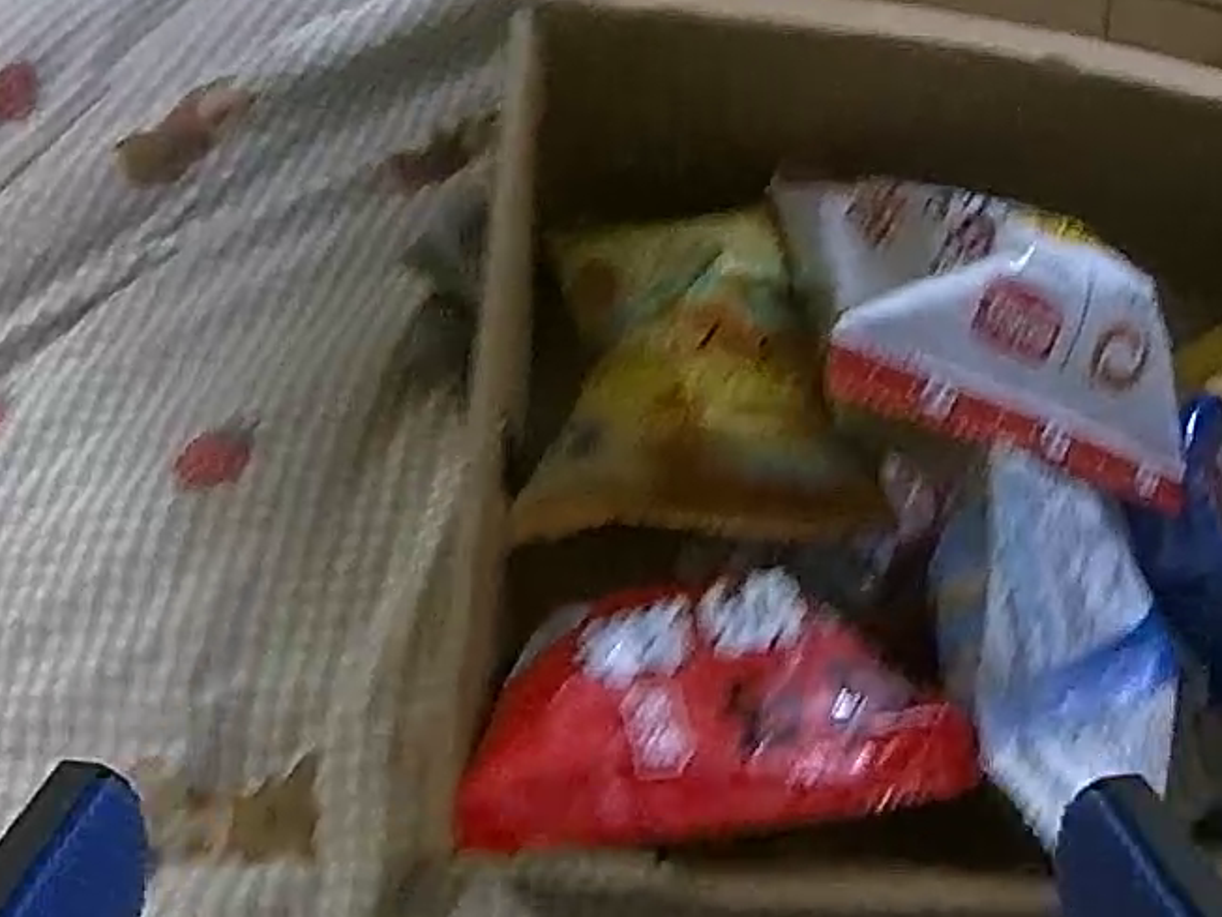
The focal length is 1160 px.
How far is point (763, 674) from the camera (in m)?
0.222
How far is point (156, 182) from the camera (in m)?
0.376
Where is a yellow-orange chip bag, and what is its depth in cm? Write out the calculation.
Pixel: (700, 428)
Edge pixels: (697, 218), (700, 531)
Apparent span = √((700 - 697)² + (531 - 218)²) = 313 px
Physical span ≈ 7.7 cm
Depth = focal length × physical span / apparent span = 1160 × 7.7 / 313 = 28.5 cm
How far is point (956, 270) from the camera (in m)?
0.219
